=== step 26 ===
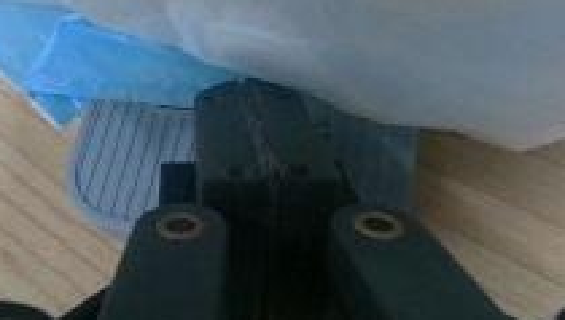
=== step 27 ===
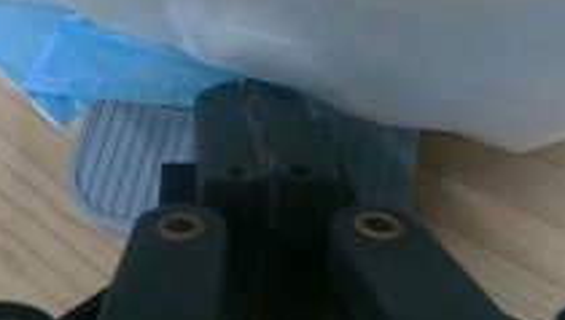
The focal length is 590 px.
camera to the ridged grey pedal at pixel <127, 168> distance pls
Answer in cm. ~11.1 cm
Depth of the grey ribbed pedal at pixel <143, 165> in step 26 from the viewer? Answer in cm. ~10.1 cm
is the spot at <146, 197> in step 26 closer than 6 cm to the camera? No
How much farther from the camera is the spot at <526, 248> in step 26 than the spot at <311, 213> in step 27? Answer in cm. 4.1 cm
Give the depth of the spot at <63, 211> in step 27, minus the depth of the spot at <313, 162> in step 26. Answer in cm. 4.5 cm
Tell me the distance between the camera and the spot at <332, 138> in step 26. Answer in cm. ~9.8 cm
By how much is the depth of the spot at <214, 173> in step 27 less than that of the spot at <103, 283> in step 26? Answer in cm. 3.9 cm
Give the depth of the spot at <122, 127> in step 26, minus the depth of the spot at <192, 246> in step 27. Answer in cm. 4.1 cm
